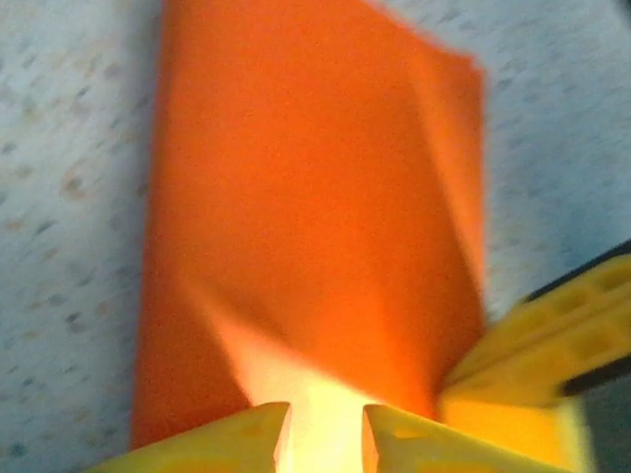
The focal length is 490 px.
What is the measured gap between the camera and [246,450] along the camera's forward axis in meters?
0.071

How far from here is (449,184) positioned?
0.135m

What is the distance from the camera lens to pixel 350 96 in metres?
0.122

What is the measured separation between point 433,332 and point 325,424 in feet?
0.125

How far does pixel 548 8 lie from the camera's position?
6.46 inches

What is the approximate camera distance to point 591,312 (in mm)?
110

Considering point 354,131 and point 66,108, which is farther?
point 354,131

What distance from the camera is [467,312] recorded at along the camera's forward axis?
5.28 inches

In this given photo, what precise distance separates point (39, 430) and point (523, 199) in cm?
13.7

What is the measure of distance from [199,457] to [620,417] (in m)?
0.075

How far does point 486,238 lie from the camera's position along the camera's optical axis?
14.0 centimetres

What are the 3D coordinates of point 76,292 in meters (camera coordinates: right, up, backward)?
(-0.044, -0.010, -0.090)

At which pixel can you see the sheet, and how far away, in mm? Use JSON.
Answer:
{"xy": [306, 176], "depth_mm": 114}

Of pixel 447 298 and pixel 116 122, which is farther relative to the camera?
pixel 447 298

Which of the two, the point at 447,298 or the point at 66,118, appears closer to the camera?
the point at 66,118

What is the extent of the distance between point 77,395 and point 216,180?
4.9 cm

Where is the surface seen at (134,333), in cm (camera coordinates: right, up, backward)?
(-3.5, -1.9, -9.4)

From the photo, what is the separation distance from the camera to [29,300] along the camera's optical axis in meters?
0.086
